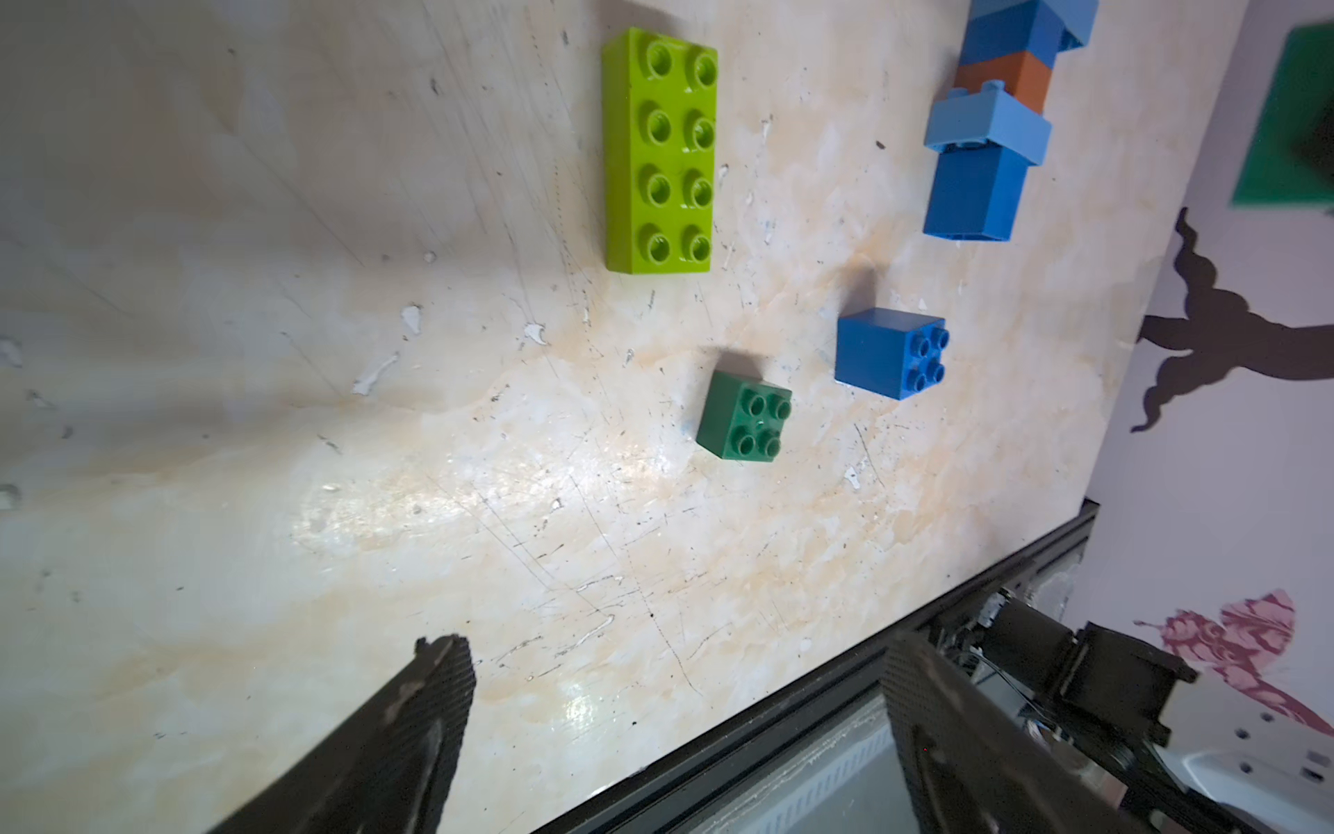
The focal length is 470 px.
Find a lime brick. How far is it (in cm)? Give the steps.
Location: (661, 151)
Opposite edges: (605, 150), (715, 150)
Size in pixels = 715 − 605 = 110 px
Actual size ≈ 3.4 cm
Depth = focal length × actual size ÷ size in pixels = 470 × 3.4 ÷ 110 = 14.5 cm
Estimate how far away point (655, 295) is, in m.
0.18
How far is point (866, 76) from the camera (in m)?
0.21
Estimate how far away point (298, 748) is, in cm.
14.7
